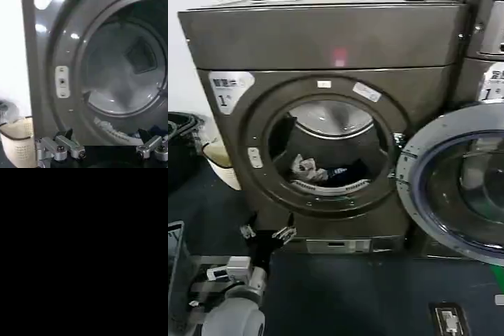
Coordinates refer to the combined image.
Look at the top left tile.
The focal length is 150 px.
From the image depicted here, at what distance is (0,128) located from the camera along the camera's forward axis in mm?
67

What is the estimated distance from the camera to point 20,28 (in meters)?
0.071

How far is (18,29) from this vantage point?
7.1 cm

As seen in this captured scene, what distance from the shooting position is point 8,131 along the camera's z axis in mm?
69

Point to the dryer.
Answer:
(44, 59)

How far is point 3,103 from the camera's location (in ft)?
0.255
